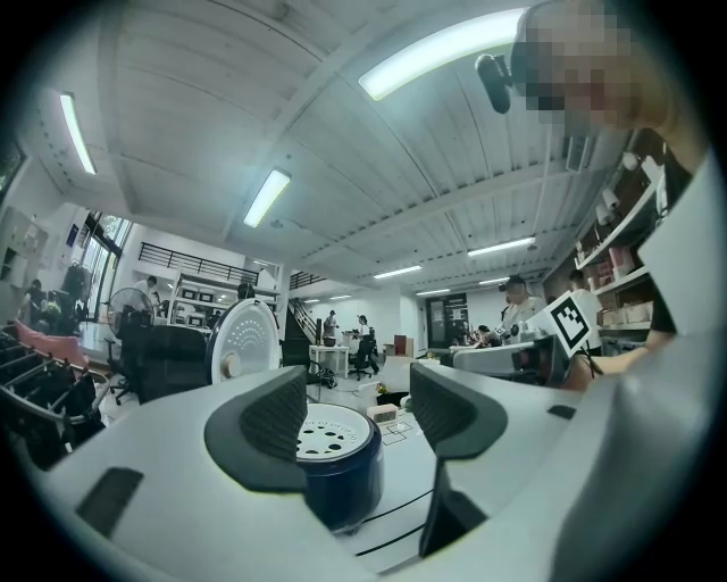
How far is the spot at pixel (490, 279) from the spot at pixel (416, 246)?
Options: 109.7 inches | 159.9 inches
109.7 inches
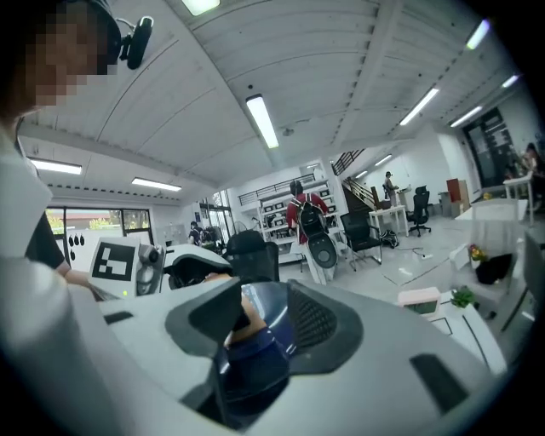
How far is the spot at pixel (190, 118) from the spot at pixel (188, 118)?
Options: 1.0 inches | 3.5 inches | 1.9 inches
1.0 inches
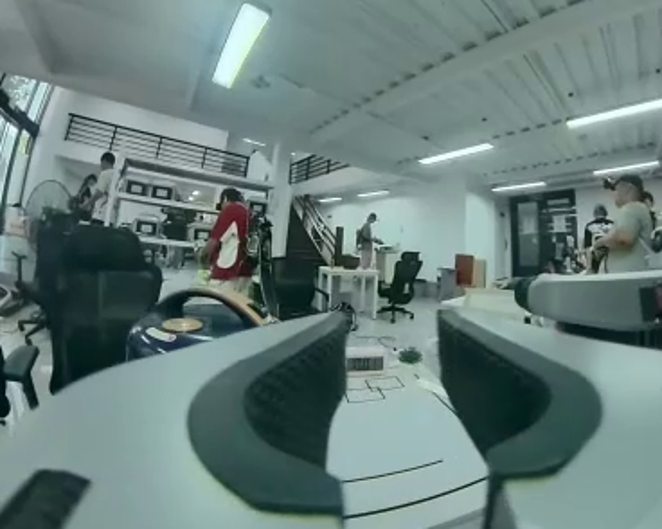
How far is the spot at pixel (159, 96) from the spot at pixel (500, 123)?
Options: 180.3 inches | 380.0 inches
180.3 inches
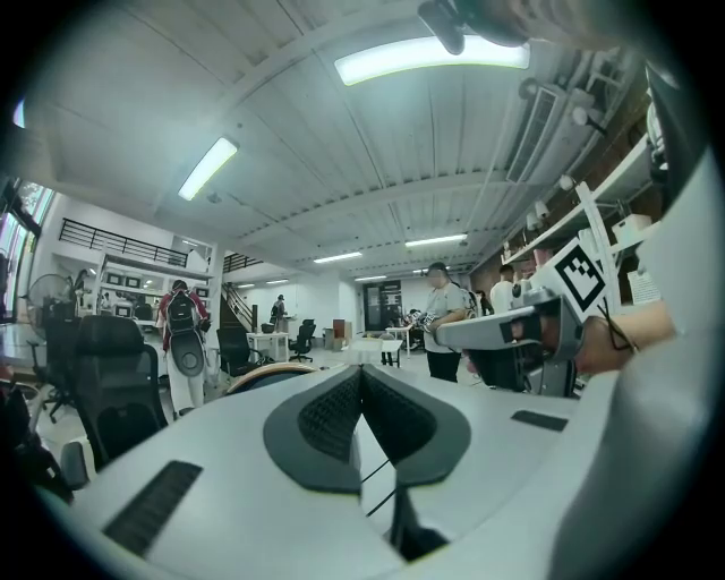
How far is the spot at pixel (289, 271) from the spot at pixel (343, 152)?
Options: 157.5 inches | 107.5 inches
157.5 inches
